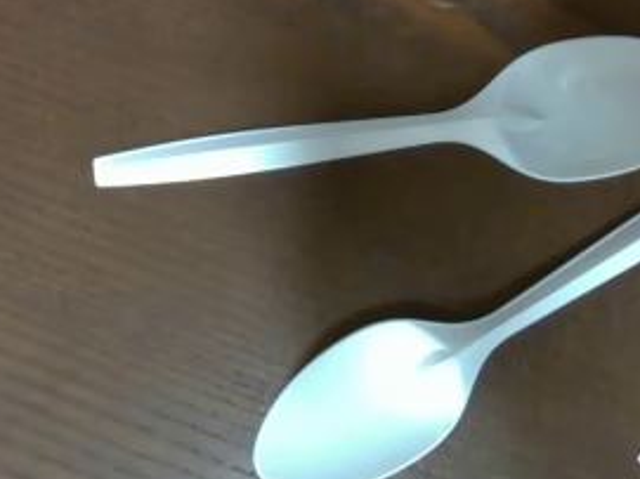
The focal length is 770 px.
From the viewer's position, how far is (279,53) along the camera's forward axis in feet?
0.721

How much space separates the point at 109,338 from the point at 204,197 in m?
0.047

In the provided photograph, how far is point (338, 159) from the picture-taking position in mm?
216

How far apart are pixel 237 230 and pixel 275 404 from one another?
0.163 ft

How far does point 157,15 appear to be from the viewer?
22.5 cm

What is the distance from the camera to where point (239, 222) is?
21.8cm

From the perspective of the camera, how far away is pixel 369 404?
200mm

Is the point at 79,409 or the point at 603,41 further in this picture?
the point at 79,409

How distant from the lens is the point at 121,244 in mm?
222

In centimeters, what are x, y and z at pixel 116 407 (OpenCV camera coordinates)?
(-5.6, 4.7, 21.9)

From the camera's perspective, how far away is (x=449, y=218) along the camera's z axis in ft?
0.691

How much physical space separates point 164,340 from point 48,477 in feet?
0.166

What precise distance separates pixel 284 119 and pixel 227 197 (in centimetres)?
2.7

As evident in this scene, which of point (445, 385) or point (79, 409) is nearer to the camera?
point (445, 385)

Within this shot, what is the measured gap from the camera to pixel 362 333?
202 mm

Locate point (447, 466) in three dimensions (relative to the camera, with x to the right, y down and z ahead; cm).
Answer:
(3.5, 6.3, 20.6)

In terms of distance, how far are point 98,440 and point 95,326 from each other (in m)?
0.032

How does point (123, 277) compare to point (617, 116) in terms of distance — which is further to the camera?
point (123, 277)

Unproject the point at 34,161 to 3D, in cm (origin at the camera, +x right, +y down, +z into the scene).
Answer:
(-7.8, -2.1, 22.7)

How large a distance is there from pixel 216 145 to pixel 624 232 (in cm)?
11.5

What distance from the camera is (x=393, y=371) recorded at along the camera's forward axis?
0.660 feet
